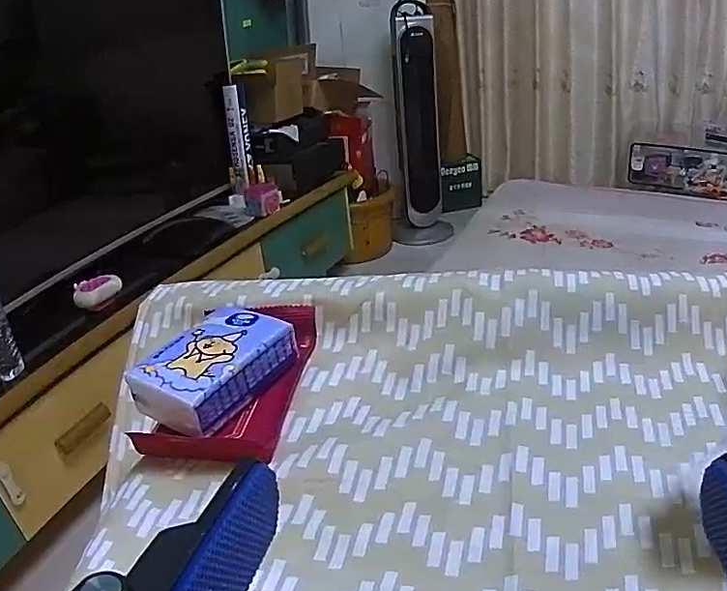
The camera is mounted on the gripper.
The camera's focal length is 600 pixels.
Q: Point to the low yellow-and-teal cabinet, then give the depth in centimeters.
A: [34, 436], 105.0 cm
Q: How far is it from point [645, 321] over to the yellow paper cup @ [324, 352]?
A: I can't find the yellow paper cup in this picture.
